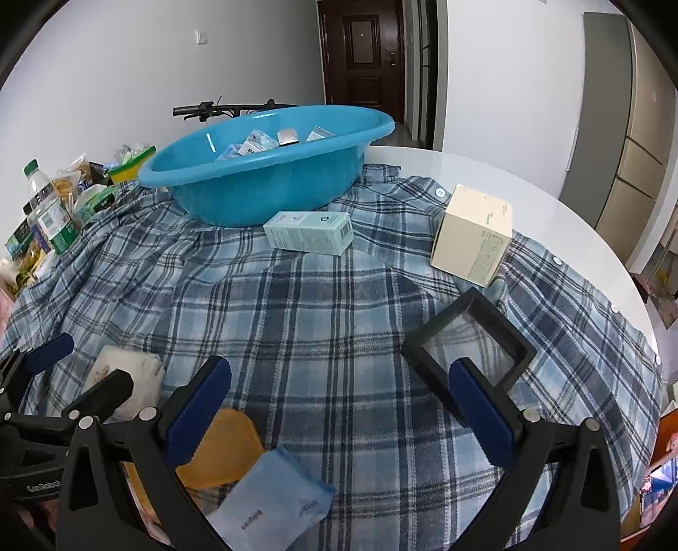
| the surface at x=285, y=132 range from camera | 14.1 inches |
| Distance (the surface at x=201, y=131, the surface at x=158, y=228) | 7.7 inches |
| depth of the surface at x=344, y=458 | 4.8 inches |
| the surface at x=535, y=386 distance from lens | 5.3 inches |
